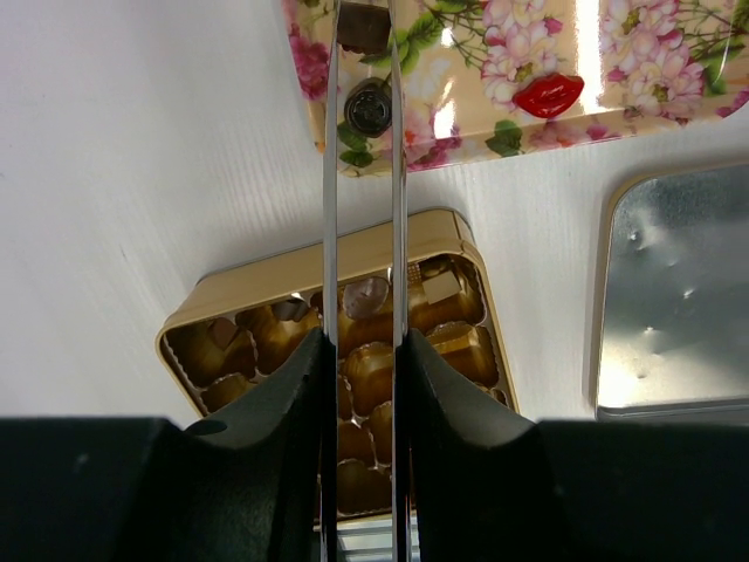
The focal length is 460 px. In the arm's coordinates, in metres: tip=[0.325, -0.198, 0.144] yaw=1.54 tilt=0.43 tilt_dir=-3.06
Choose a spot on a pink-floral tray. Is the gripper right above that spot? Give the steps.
Pink-floral tray: at (661, 63)
Going straight down, the gripper lands at: (379, 217)
Offset right in the picture: about 0.136 m
Offset up in the picture: about 0.081 m
Picture right, in the arm's axes = (cos(yaw), sin(yaw)) = (cos(1.54), sin(1.54)) = (0.031, 1.000)
Picture up, in the arm's axes = (-sin(yaw), cos(yaw)) = (-1.000, 0.031)
Move = offset right * picture right + offset up * picture up = 0.136 * (0.031, 1.000) + 0.081 * (-1.000, 0.031) = (-0.077, 0.139) m
New position = tip + move = (0.325, -0.198) + (-0.077, 0.139) = (0.248, -0.059) m
Distance to move = sqrt((-0.077)^2 + 0.139^2) = 0.159 m
Lined up (within 0.02 m)? 0.159 >= 0.02, so no
